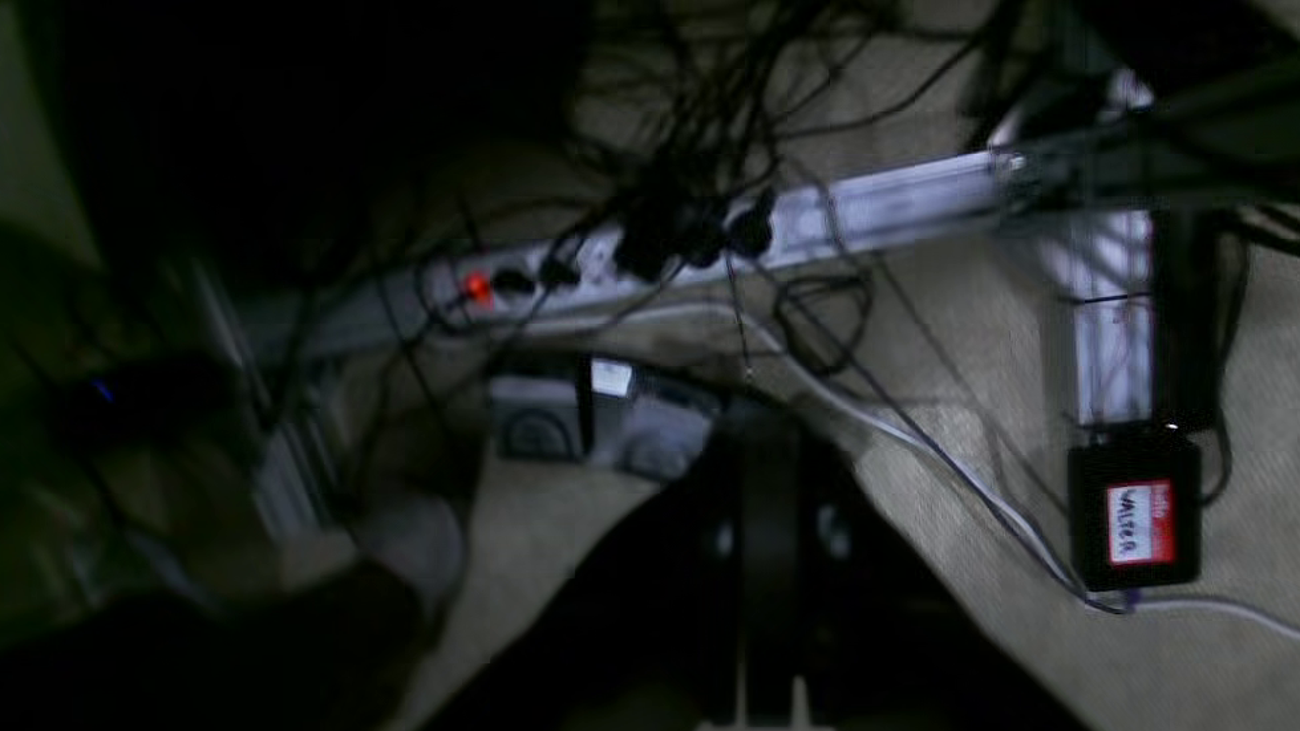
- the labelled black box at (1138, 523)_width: 10.6cm
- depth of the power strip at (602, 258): 58.8cm
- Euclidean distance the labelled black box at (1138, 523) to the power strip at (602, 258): 50.4cm
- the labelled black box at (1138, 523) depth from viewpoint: 61.6cm
